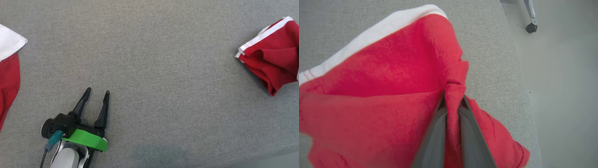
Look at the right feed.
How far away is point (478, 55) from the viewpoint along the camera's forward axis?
188mm

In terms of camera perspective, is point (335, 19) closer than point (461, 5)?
Yes

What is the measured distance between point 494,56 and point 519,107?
0.094 metres

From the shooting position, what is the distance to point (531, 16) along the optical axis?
2.354 feet

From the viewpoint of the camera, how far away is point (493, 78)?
18.6 cm

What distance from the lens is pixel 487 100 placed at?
17.4cm

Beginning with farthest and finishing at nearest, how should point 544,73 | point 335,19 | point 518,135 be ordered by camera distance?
point 544,73
point 518,135
point 335,19

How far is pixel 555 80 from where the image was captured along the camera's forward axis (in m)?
0.655

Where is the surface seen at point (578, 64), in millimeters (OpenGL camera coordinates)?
(944, 140, -795)

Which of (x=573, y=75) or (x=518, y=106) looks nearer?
(x=518, y=106)

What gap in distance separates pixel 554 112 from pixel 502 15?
2.128ft

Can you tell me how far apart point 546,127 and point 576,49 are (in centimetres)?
74.0

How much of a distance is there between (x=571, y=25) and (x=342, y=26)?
143.7 cm

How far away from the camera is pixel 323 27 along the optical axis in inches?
5.30

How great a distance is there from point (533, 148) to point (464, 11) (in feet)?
0.841

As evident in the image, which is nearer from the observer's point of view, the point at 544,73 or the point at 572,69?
the point at 544,73

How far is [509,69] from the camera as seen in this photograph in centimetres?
20.2

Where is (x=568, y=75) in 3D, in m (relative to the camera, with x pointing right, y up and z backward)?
(0.775, 0.054, -0.713)

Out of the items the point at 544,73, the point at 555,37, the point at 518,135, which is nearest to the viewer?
the point at 518,135

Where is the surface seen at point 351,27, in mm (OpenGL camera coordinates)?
(-125, 72, -143)

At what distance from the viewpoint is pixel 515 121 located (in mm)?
181

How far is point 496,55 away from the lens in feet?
0.655

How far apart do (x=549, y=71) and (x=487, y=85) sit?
0.722 metres
